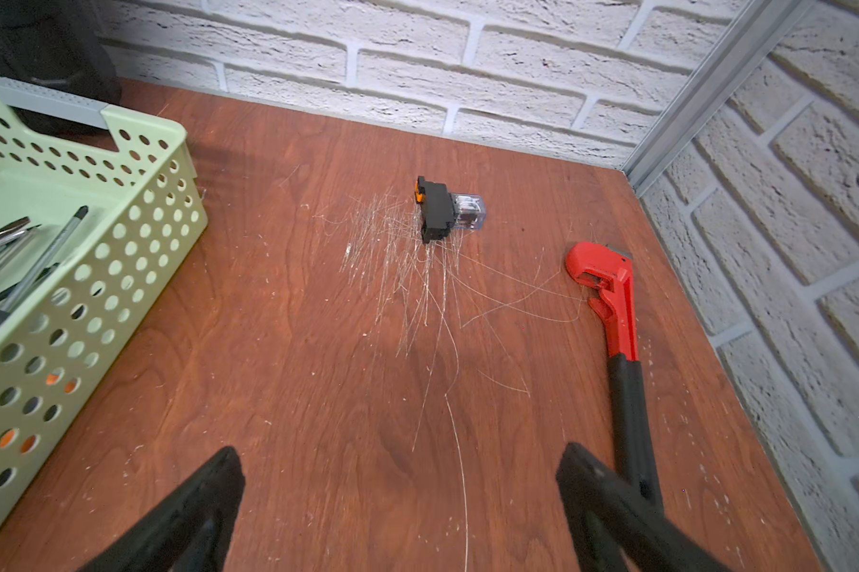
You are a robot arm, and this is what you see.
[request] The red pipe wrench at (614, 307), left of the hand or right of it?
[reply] right
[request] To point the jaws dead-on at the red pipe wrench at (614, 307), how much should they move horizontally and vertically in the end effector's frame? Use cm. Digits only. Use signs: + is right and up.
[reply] (18.3, -5.8)
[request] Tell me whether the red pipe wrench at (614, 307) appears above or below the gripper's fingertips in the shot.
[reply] above
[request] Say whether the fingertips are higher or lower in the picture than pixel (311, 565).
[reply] higher
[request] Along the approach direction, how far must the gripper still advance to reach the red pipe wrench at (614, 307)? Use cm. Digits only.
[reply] 18.4
